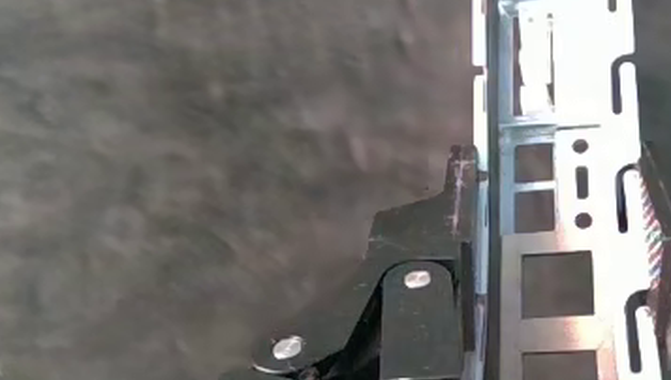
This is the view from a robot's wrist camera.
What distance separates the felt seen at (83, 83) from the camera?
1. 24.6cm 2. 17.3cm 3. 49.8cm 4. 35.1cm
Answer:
2
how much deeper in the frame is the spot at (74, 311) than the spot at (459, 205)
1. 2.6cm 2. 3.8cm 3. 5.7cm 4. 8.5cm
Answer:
1
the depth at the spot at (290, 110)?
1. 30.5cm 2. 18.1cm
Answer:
2
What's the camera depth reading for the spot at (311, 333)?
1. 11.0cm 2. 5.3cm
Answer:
1
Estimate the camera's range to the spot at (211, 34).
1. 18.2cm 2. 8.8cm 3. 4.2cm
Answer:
1
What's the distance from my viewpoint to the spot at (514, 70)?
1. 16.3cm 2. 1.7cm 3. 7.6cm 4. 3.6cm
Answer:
1
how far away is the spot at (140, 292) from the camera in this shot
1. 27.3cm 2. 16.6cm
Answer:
2
